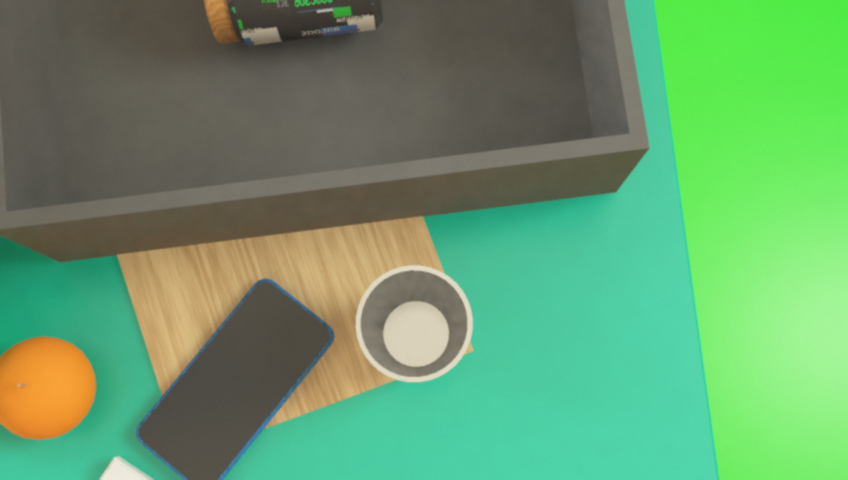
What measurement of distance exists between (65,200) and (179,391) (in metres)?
0.159

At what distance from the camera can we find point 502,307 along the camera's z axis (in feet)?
2.427

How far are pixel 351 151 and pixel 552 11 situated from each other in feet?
0.595

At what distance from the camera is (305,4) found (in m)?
0.702

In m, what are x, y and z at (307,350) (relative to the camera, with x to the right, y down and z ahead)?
(-0.080, 0.076, 0.725)

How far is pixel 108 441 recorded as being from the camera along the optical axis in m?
0.726

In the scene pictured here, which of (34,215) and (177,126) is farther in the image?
(177,126)

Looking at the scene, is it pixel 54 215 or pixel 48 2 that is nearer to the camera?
pixel 54 215

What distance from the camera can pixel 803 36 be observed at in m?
1.711

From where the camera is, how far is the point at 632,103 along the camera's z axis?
2.103 feet

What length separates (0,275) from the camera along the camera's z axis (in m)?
0.748

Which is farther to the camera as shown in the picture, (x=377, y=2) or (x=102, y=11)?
(x=102, y=11)

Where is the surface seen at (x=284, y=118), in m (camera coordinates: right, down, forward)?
(-0.101, -0.088, 0.763)

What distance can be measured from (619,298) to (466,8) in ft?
0.788

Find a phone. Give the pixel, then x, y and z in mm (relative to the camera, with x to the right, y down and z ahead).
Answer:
(235, 384), at (-129, 99, 722)

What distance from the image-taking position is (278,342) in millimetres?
727

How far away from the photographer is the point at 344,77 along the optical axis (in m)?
0.768

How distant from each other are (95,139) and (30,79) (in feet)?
0.236
